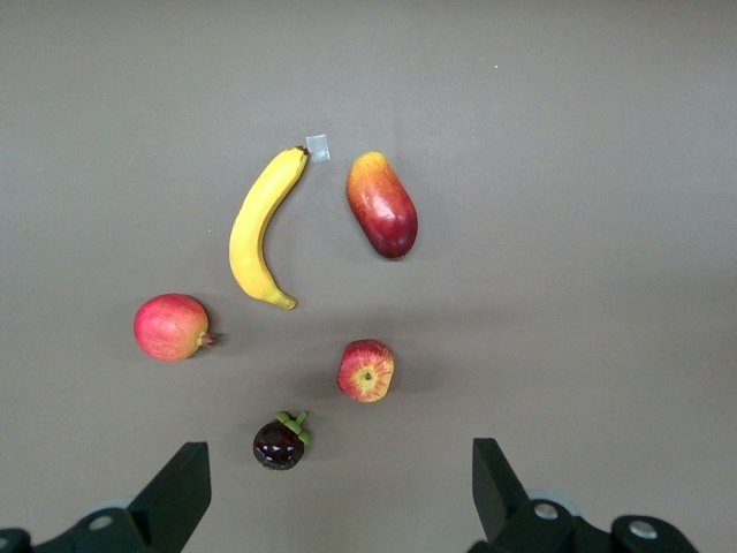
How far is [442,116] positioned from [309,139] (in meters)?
0.16

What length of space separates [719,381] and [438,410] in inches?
14.42

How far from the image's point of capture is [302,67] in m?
0.51

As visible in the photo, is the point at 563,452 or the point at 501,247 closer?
the point at 501,247

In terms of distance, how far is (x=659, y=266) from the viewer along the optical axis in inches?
21.65

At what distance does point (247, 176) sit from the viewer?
0.53m

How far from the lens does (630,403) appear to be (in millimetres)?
575

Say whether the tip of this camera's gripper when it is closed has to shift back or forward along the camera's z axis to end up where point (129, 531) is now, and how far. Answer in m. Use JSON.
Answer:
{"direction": "back", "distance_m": 0.064}

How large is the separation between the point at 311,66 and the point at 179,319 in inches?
12.70

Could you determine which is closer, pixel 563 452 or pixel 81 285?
pixel 81 285

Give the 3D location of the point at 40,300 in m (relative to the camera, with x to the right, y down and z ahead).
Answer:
(-0.405, 0.023, 0.541)

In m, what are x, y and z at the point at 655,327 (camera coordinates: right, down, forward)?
(0.359, 0.059, 0.561)

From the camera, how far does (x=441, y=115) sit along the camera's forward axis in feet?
1.71

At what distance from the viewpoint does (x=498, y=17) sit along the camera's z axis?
50.7 cm

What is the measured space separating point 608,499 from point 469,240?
1.310 ft

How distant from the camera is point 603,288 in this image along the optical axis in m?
0.55

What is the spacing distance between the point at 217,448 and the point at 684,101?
714 mm

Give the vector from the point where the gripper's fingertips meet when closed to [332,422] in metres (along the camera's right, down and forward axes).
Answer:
(-0.041, 0.118, 0.407)

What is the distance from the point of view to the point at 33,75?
0.50 metres

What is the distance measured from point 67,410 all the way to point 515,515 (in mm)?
629

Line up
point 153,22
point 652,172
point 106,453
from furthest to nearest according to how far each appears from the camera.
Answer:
1. point 106,453
2. point 652,172
3. point 153,22

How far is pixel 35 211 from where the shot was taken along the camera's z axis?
525mm

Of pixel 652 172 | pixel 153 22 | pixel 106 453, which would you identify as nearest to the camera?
pixel 153 22

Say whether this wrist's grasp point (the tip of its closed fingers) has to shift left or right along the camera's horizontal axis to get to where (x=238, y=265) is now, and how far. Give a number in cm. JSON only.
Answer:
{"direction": "left", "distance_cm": 14.0}

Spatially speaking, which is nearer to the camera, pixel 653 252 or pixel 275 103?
pixel 275 103

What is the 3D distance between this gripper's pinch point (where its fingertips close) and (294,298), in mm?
387

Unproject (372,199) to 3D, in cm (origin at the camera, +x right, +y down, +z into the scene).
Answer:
(0.0, -8.8, 48.3)
